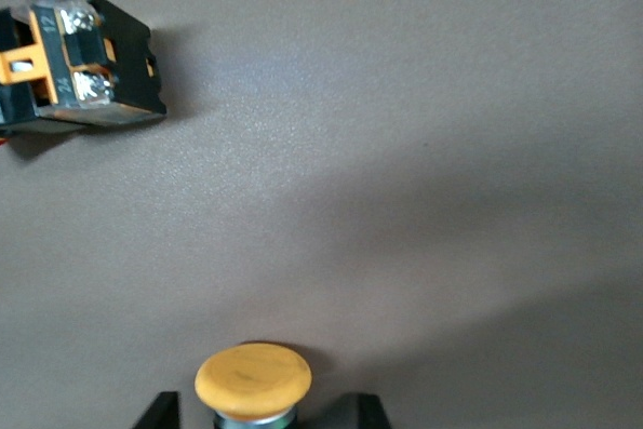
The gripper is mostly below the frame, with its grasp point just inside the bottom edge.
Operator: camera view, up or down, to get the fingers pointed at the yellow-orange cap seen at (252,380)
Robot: Up.
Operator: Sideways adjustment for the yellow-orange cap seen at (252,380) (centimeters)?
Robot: Left 0.5 centimeters.
